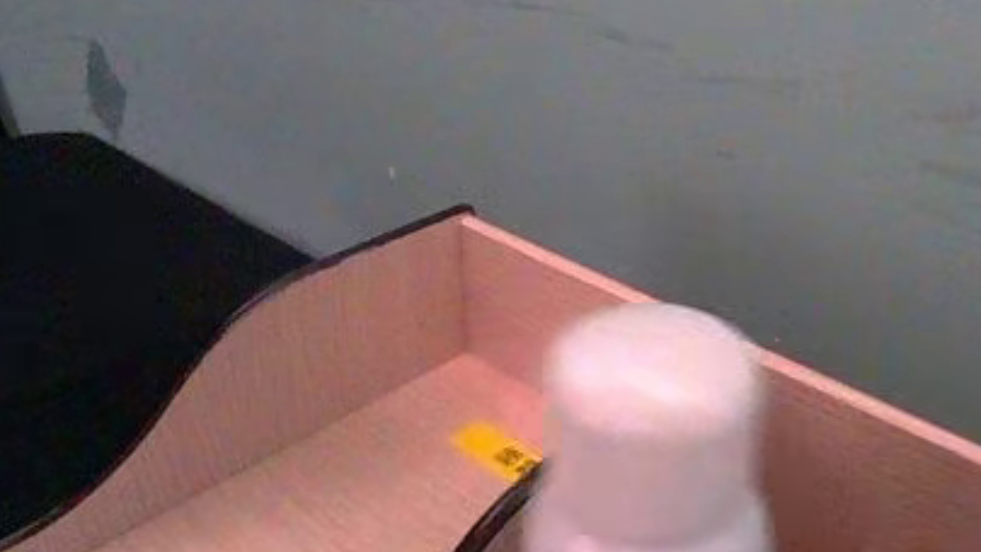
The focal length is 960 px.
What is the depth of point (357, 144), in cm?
51.0
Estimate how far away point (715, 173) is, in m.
0.358
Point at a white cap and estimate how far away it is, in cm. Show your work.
Pixel: (650, 381)
Endpoints: (647, 541), (657, 304)
Apparent size = √((657 - 647)² + (541 - 304)²) = 237 px
Physical size ≈ 3.9 cm
Depth = focal length × physical size / apparent size = 960 × 3.9 / 237 = 15.8 cm
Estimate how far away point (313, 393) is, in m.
0.298
